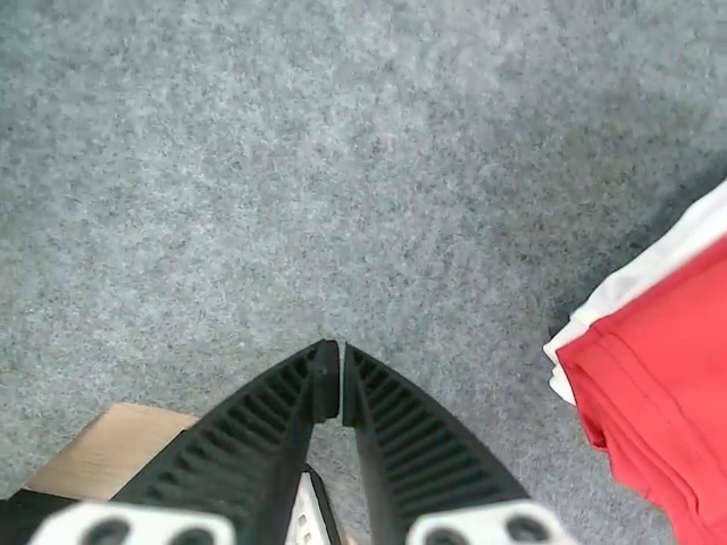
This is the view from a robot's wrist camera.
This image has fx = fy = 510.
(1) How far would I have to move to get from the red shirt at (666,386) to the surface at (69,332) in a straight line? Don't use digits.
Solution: Ten inches.
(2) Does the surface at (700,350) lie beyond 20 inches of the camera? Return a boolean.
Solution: False
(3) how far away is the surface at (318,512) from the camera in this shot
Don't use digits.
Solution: Ten inches.
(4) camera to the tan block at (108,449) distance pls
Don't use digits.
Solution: Ten inches.
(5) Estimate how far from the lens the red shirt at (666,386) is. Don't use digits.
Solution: Eight inches.
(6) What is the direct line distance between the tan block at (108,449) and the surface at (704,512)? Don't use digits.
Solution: Eleven inches.
